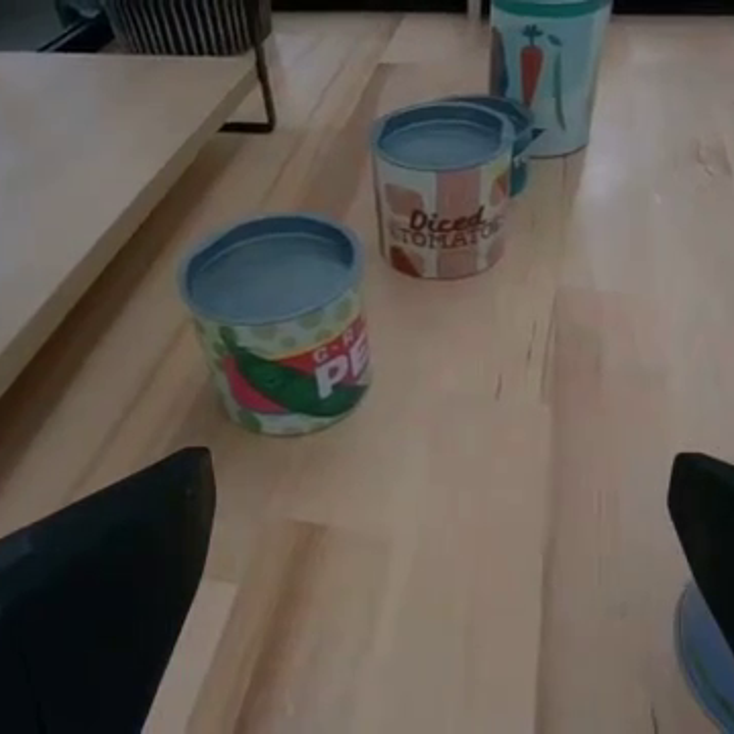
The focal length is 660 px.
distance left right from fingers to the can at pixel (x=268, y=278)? 58 mm left.
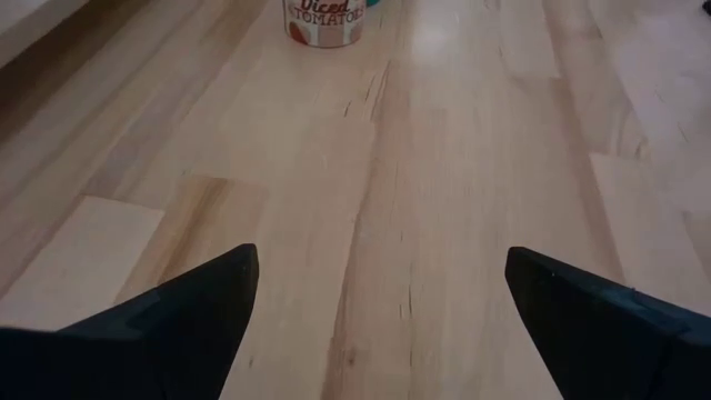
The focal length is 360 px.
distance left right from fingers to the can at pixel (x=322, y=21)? 36 mm left.
